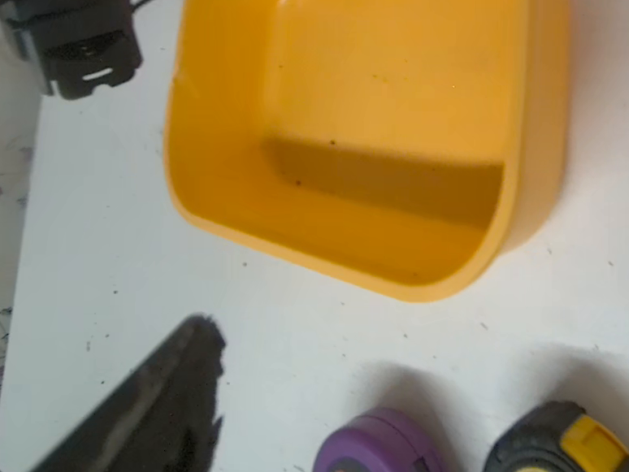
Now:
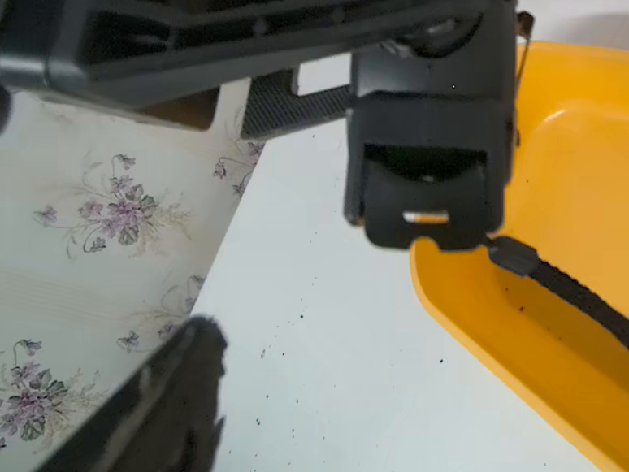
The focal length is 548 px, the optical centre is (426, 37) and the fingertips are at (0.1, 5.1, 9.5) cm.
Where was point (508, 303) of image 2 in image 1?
[285, 183]
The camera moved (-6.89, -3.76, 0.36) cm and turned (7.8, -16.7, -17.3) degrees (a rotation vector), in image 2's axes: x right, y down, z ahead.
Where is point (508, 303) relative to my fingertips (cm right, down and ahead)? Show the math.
Same point in image 1: (285, 183)
Lens distortion: small
With the camera's turn undone = (285, 183) rotated by (-7.8, 16.7, 17.3) degrees = (395, 232)
Parallax in x = 395 − 508 = -113 px
Pixels from centre = 395 − 426 = -31 px
Depth = (focal length × move right − pixels from centre × move ahead) / parallax = (548 × (-6.89) − (-31) × 0.36) / (-113) = (-3775.72 − (-11.16)) / (-113) = -3764.56 / (-113) = 33.3 cm
Right of the camera ≈ 5.0 cm
Down from the camera ≈ 15.2 cm
From the fingertips = (right, down, depth) − fingertips = (5.0, 15.2, 33.3) − (0.1, 5.1, 9.5) = (4.9, 10.1, 23.8) cm
Between the fingers? no
